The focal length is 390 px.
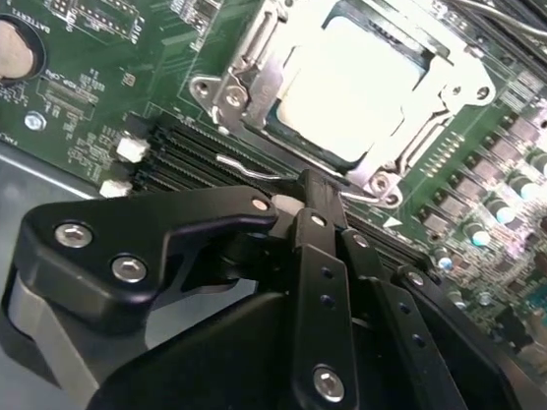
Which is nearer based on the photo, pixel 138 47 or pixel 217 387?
pixel 217 387

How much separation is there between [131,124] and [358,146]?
8.8 centimetres

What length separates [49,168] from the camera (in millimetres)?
172

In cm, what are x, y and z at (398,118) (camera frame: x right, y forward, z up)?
(4.9, 15.2, 3.4)

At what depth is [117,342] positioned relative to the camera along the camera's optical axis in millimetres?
69

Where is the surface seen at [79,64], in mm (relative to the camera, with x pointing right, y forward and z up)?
(-74, 151, 54)

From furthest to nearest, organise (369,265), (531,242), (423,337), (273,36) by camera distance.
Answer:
1. (531,242)
2. (273,36)
3. (369,265)
4. (423,337)

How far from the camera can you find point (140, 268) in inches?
2.85

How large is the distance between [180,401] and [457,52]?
0.483ft

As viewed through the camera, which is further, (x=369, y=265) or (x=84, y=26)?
(x=84, y=26)

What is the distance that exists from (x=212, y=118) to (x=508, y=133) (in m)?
0.121

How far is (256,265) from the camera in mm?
112

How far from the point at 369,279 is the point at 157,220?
0.055 meters

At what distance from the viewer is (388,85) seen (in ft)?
0.474

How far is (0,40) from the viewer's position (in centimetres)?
14.2

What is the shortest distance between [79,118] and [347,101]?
0.356 ft

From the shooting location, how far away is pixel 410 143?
158 mm

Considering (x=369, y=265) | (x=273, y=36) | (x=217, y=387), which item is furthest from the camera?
(x=273, y=36)

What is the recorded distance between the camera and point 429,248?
0.190 m

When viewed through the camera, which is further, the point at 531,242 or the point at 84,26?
the point at 531,242

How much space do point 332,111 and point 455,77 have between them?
0.161 ft

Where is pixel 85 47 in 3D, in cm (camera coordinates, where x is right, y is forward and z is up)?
(-7.0, 14.8, 5.9)

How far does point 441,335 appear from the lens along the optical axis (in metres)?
0.100
